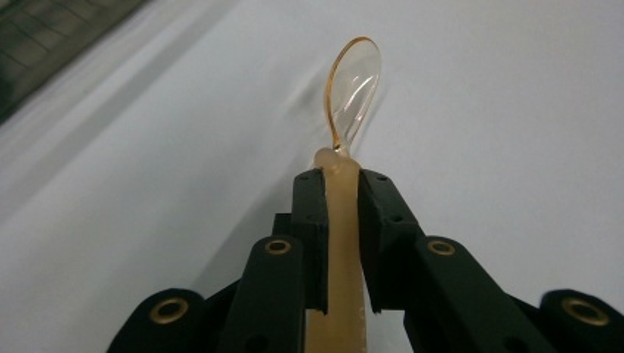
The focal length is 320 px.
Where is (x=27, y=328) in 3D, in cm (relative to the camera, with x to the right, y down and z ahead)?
(-9.3, 5.0, 10.4)

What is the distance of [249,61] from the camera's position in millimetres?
148

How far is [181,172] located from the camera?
0.415 feet

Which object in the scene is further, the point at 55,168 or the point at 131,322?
the point at 55,168

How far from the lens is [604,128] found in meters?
0.15

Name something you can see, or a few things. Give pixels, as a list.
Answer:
- clear amber plastic spoon (346,183)

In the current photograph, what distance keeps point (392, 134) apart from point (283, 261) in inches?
3.69

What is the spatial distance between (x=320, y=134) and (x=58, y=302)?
0.11m

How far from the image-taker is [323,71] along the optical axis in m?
0.15

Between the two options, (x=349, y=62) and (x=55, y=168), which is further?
(x=349, y=62)

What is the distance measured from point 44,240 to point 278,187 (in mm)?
86

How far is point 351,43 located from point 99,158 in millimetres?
122

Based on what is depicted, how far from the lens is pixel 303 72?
0.15 meters

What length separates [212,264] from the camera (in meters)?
0.12

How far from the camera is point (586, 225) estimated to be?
5.35 inches

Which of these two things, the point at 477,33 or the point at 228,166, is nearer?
the point at 228,166

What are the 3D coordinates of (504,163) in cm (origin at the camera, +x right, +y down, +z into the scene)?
(8.6, -0.6, 14.2)

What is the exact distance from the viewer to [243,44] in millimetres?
150
